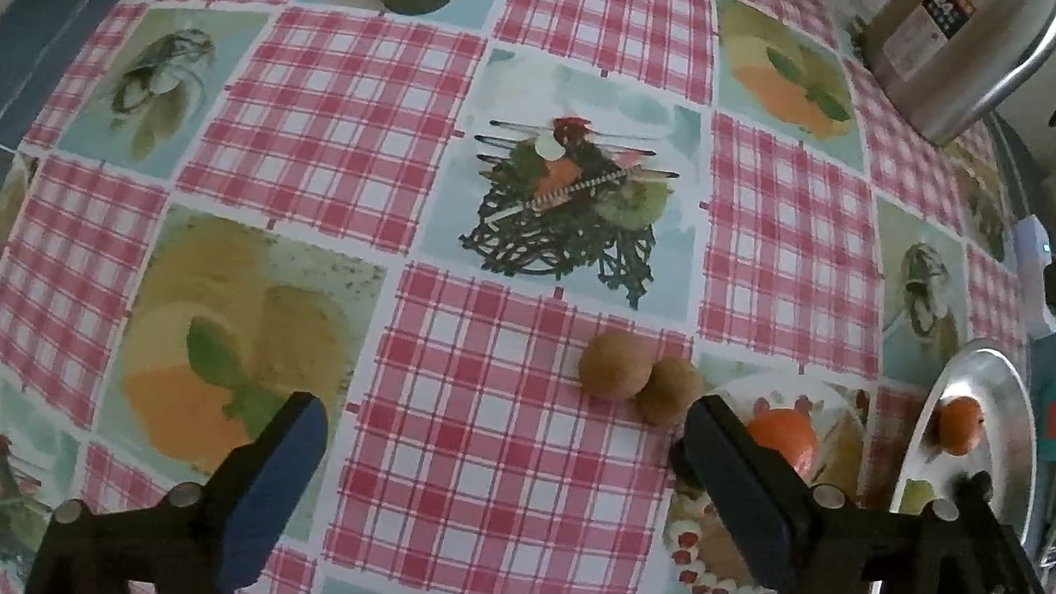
[request] From the camera's viewpoint, should the small brown fruit at (614, 365) be moved left or right to close the sideways gap to the orange at (784, 430)?
[reply] Right
[request] Would the orange at (784, 430) be right of centre in a horizontally flipped copy of this image?
[reply] No
